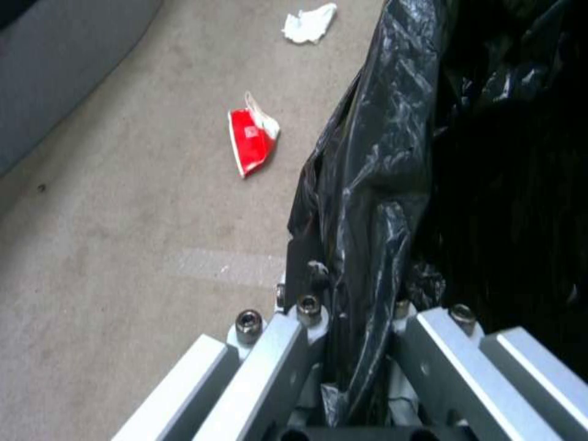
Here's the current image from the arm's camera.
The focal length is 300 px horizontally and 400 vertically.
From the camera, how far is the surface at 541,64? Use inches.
Approx. 6.6 in
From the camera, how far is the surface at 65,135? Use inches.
Approx. 28.0 in
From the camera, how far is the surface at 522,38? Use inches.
Approx. 6.5 in
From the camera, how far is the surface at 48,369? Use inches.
Approx. 17.9 in
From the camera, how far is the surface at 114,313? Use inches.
Approx. 19.4 in
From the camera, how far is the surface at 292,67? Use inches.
Approx. 29.7 in
